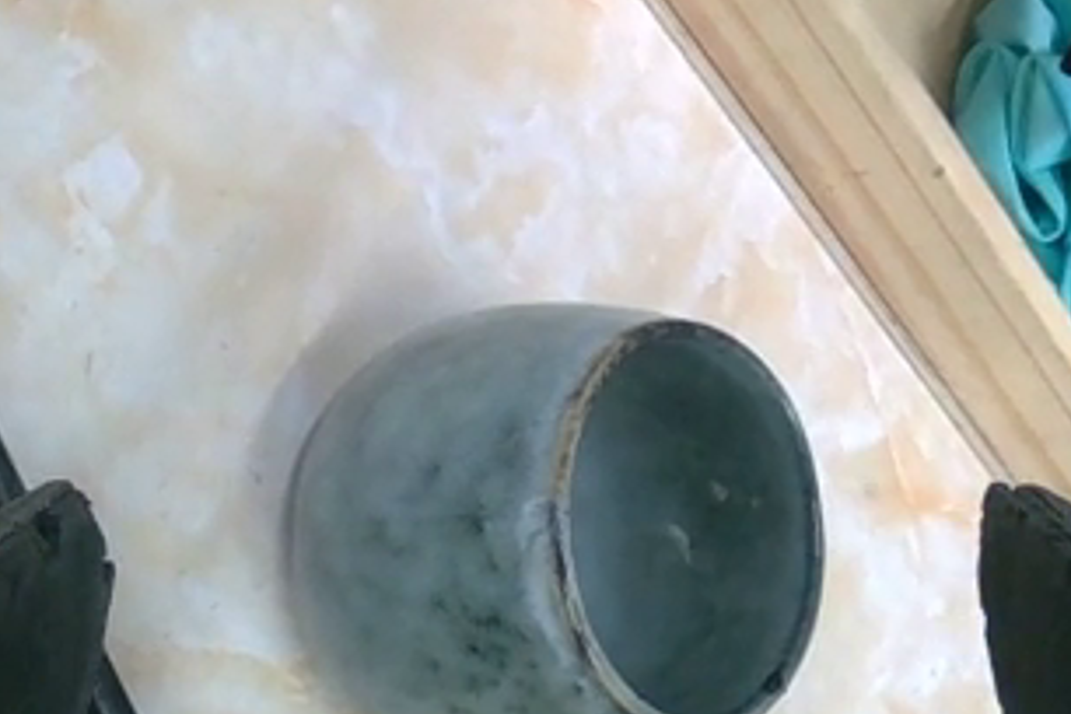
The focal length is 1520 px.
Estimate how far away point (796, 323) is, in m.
0.47
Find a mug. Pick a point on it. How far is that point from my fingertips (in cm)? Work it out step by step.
Where the fingertips would meet: pixel (539, 522), depth: about 14.9 cm
Mug: pixel (551, 491), depth: about 26.2 cm
Forward = object depth - fingertip depth = 26.2 - 14.9 = 11.3 cm
Right of the fingertips: about 0.2 cm
Down from the fingertips: about 0.9 cm
Distance = sqrt(forward^2 + right^2 + down^2) = sqrt(11.3^2 + 0.2^2 + 0.9^2) = 11.3 cm
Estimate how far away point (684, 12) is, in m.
0.43
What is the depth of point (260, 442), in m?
0.32
